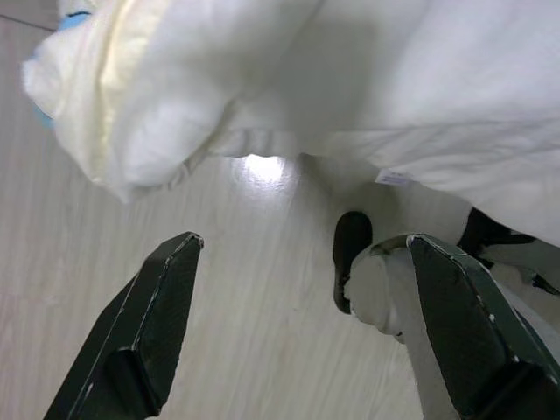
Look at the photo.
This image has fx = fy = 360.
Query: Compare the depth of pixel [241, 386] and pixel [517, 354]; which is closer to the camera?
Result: pixel [517, 354]
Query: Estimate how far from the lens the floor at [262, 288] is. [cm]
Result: 72.1cm
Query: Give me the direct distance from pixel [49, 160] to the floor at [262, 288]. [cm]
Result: 48.2cm
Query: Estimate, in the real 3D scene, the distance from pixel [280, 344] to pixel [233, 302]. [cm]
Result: 13.5cm
